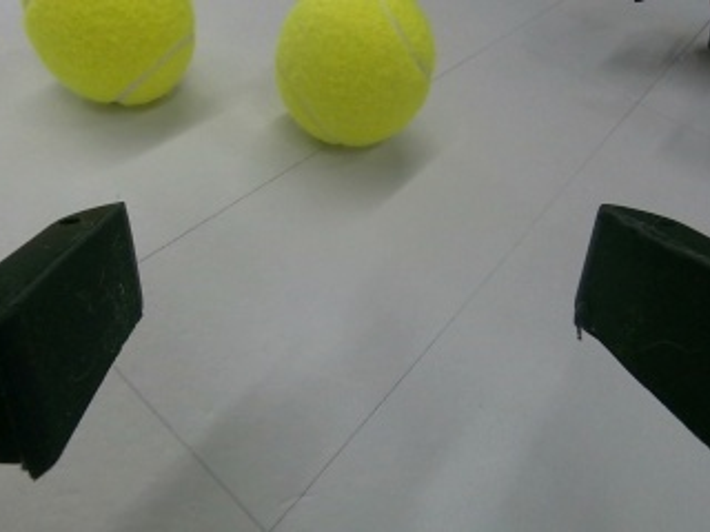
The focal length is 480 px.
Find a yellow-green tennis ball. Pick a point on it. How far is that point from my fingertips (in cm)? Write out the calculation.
Where the fingertips would meet: at (349, 245), depth ≈ 10.8 cm
Yellow-green tennis ball: at (114, 45), depth ≈ 17.9 cm
Ahead = object depth − fingertip depth = 17.9 − 10.8 = 7.1 cm
Right of the fingertips ≈ -8.5 cm
Down from the fingertips ≈ -7.8 cm
Straight-line distance = √(ahead² + right² + down²) = √(7.1² + (-8.5)² + (-7.8)²) = 13.5 cm
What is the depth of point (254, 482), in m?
0.123
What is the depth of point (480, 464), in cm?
13.5
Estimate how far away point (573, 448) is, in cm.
14.2
